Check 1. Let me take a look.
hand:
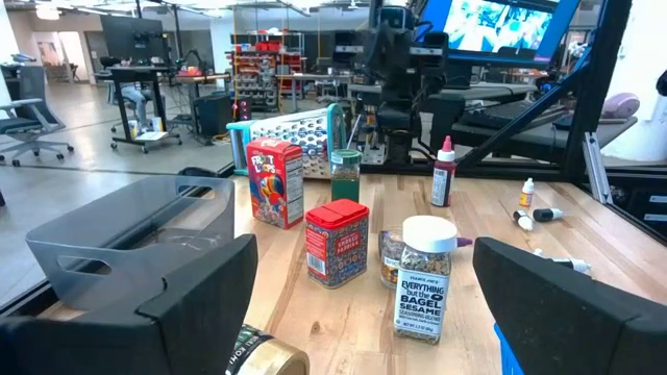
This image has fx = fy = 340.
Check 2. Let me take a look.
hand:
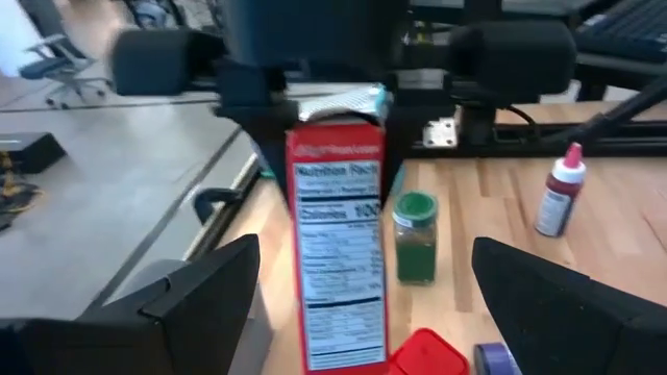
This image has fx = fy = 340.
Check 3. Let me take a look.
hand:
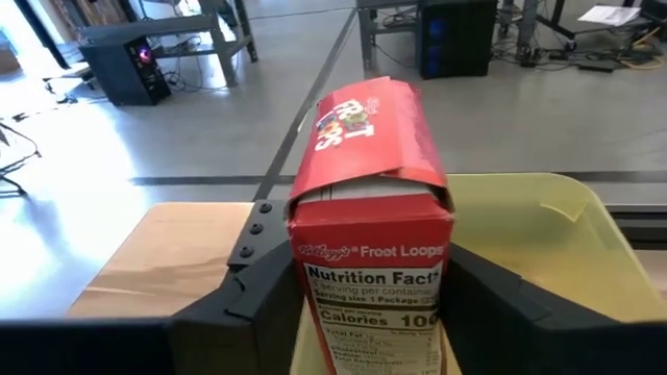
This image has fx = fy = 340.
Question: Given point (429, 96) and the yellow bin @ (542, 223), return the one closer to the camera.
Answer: Between point (429, 96) and the yellow bin @ (542, 223), the lens is nearest to the yellow bin @ (542, 223).

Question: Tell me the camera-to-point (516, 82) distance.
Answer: Point (516, 82) is at a depth of 219.0 cm.

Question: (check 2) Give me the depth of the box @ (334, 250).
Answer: The box @ (334, 250) appears at a camera distance of 14.4 cm.

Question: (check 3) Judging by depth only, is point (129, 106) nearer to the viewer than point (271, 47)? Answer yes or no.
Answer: yes

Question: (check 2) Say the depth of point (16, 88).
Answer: Looking through the camera, point (16, 88) is about 389.5 cm away.

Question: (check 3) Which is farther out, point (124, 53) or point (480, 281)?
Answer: Between point (124, 53) and point (480, 281), the greater distance from the camera belongs to point (124, 53).

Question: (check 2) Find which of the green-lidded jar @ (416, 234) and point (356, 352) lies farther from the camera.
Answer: Between the green-lidded jar @ (416, 234) and point (356, 352), the object deeper in the scene is the green-lidded jar @ (416, 234).

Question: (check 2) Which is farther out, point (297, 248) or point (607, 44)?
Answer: Of point (297, 248) and point (607, 44), the one with the larger depth is point (607, 44).

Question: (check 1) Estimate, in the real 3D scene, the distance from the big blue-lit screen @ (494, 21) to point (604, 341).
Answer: The segment joining the big blue-lit screen @ (494, 21) and point (604, 341) has a length of 123.0 cm.

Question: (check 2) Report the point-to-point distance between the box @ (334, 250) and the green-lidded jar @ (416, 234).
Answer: The distance from the box @ (334, 250) to the green-lidded jar @ (416, 234) is 20.1 cm.

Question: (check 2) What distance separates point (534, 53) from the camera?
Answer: From the lens, point (534, 53) is about 12.3 cm away.

